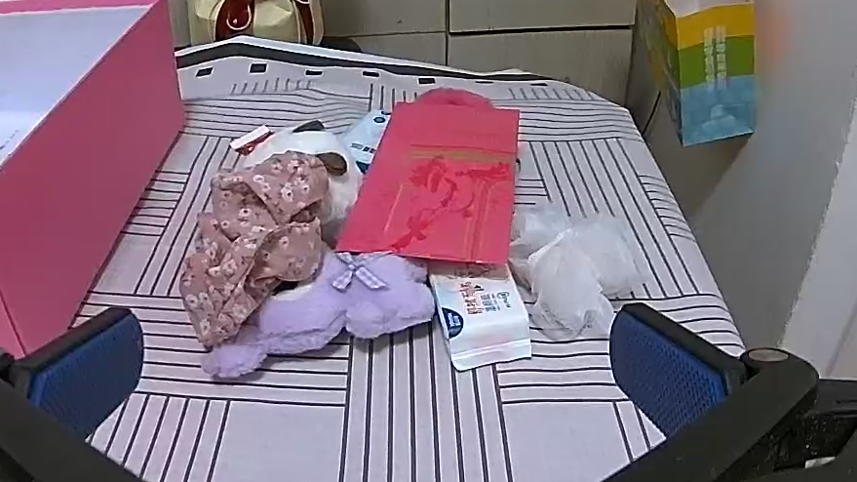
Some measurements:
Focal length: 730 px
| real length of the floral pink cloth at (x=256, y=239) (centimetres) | 10.0 |
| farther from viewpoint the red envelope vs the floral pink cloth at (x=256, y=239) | red envelope |
